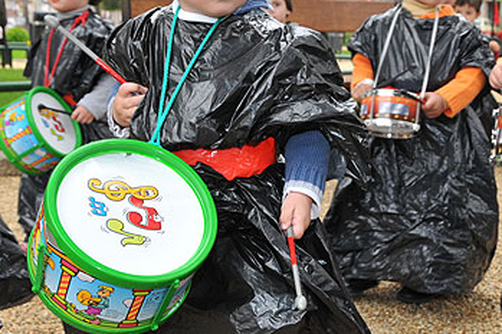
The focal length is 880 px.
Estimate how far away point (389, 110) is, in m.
3.453
